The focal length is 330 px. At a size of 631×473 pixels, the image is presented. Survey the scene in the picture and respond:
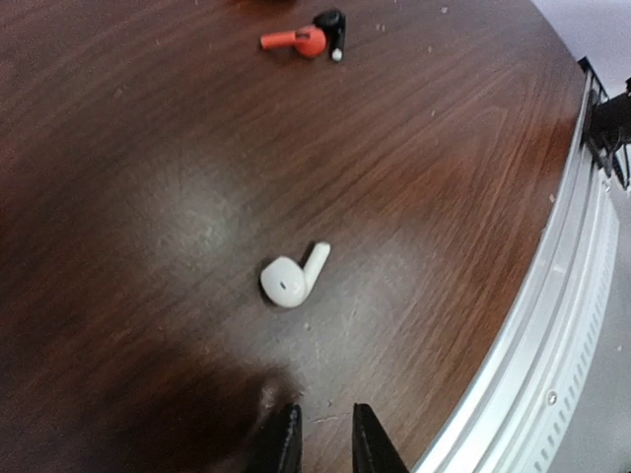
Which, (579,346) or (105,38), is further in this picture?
(579,346)

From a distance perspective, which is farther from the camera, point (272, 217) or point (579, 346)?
point (579, 346)

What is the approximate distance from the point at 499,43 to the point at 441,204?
0.228 m

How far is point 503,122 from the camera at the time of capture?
0.705 ft

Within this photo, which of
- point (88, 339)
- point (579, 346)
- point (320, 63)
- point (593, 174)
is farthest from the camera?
point (593, 174)

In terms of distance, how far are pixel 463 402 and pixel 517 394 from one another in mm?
50

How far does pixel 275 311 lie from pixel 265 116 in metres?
0.082

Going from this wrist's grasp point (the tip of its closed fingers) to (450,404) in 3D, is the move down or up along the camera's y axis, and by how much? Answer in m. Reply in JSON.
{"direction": "down", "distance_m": 0.026}

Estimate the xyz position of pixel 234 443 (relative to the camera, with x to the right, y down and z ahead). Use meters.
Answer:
(-0.033, 0.072, 0.104)

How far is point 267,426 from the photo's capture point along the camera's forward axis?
0.361 feet

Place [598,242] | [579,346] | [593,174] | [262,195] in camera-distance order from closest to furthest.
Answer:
[262,195] → [579,346] → [598,242] → [593,174]

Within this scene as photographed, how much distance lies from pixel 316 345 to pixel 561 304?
0.646ft

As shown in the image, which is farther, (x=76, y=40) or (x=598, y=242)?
(x=598, y=242)

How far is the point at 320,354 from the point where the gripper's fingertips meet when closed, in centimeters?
3.3

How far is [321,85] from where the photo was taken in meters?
0.151

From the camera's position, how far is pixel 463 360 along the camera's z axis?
0.153 m

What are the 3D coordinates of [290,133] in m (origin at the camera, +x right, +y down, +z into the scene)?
(-0.015, -0.049, 0.138)

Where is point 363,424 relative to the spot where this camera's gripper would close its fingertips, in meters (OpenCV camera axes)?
(0.009, -0.007, -0.015)

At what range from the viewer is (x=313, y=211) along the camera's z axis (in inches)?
5.32

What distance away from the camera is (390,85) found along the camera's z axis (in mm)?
171

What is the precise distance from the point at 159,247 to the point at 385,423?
4.57 inches

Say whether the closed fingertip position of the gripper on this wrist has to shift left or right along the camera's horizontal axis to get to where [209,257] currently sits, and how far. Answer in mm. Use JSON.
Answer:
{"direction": "left", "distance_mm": 42}

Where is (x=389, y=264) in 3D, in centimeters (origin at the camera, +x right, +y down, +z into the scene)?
(2.9, 0.8, 14.5)

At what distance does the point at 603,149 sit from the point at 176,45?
0.477 metres

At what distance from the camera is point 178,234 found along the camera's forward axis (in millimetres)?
112

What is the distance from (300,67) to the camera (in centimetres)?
14.8

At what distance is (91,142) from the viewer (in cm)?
10.3
